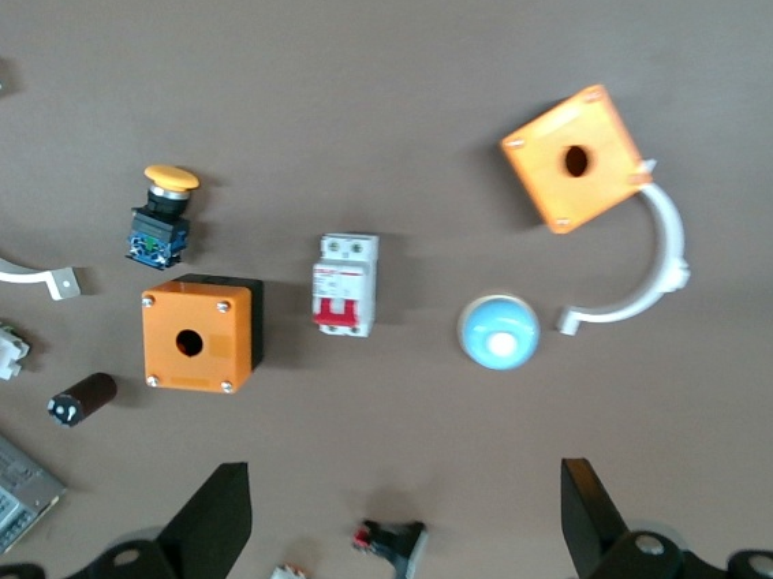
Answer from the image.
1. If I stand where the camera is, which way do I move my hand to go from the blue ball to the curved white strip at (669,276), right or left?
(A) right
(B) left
A
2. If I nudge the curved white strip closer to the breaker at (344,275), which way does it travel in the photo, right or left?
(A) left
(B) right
A
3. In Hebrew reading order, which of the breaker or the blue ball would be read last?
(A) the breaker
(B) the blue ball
A
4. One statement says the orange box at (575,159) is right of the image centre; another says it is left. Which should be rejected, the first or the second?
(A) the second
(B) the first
A
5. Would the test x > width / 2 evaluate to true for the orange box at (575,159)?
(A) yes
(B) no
A
